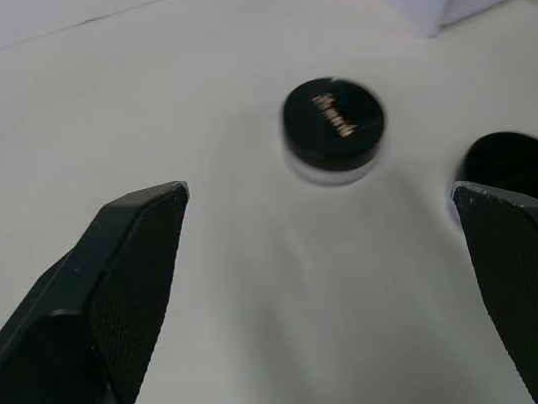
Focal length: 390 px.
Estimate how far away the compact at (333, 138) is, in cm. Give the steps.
True size ≈ 5.6 cm
Endpoints: (333, 78), (333, 184)
Size in the image = 184 − 78 = 106 px
Depth = focal length × true size ÷ size in the image = 390 × 5.6 ÷ 106 = 20.6 cm
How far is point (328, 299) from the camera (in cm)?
16.8
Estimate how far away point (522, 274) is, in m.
0.07
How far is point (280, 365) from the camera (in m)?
0.15
